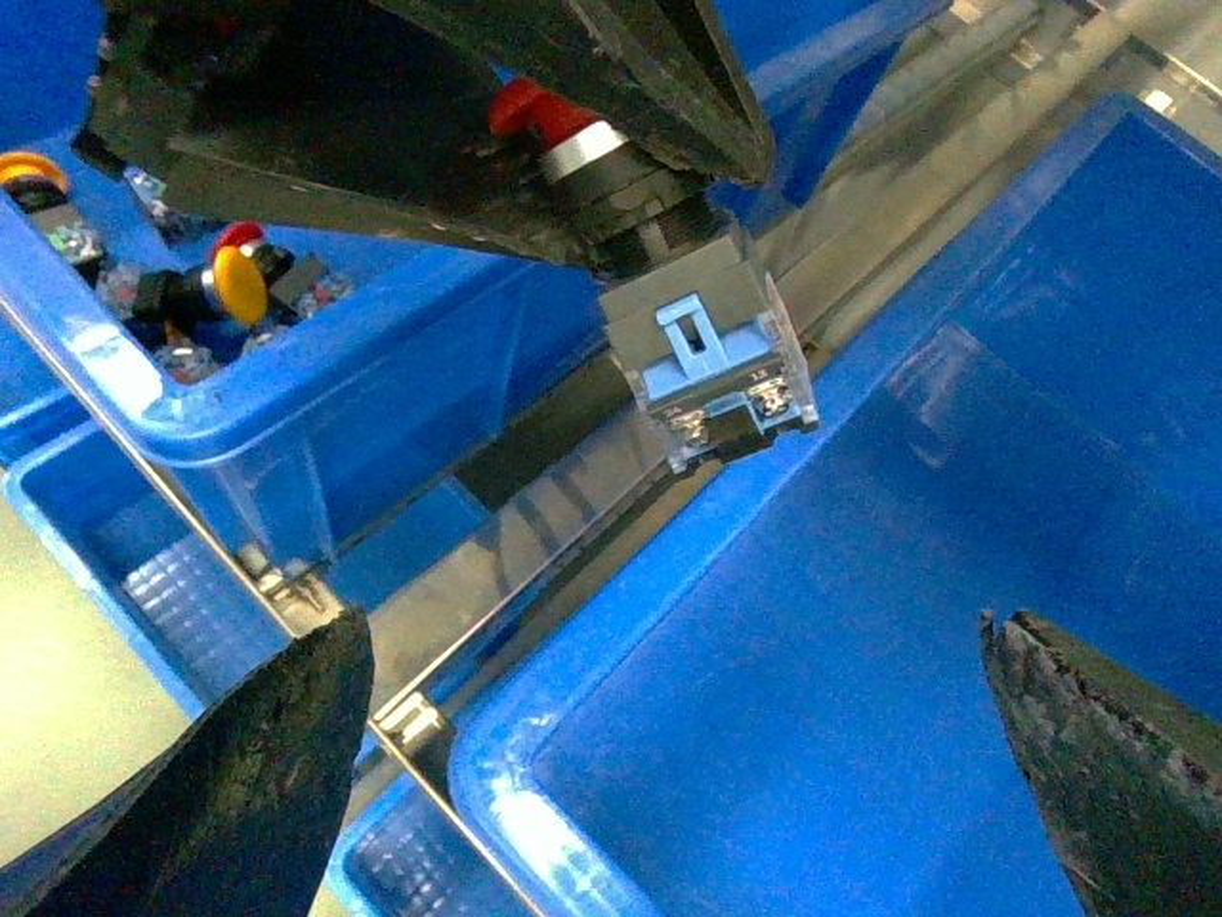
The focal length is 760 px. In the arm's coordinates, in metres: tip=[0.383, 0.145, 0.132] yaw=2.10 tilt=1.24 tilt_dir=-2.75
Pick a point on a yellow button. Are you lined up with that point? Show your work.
Yellow button: pixel (239, 285)
Spot straight below the gripper: (472, 827)
Offset right in the picture ≈ -0.127 m
Offset up in the picture ≈ 0.266 m
Picture right, in the arm's axes = (cos(yaw), sin(yaw)) = (cos(2.10), sin(2.10)) = (-0.505, 0.863)
Picture up, in the arm's axes = (-sin(yaw), cos(yaw)) = (-0.863, -0.505)
Move = offset right × picture right + offset up × picture up = -0.127 × (-0.505, 0.863) + 0.266 × (-0.863, -0.505) = (-0.165, -0.244) m
Goal = tip + move = (0.383, 0.145) + (-0.165, -0.244) = (0.218, -0.099) m
Distance to move = √((-0.165)² + (-0.244)²) = 0.295 m
Lined up (within 0.02 m)? 0.295 ≥ 0.02, so no
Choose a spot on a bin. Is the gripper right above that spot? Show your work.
Bin: pixel (757, 730)
Spot straight below the gripper: (472, 827)
Offset right in the picture ≈ 0.161 m
Offset up in the picture ≈ 0.089 m
Picture right, in the arm's axes = (cos(yaw), sin(yaw)) = (cos(2.10), sin(2.10)) = (-0.505, 0.863)
Picture up, in the arm's axes = (-sin(yaw), cos(yaw)) = (-0.863, -0.505)
Move = offset right × picture right + offset up × picture up = 0.161 × (-0.505, 0.863) + 0.089 × (-0.863, -0.505) = (-0.158, 0.094) m
Goal = tip + move = (0.383, 0.145) + (-0.158, 0.094) = (0.225, 0.239) m
Distance to move = √((-0.158)² + 0.094²) = 0.184 m
Lined up (within 0.02 m)? 0.184 ≥ 0.02, so no
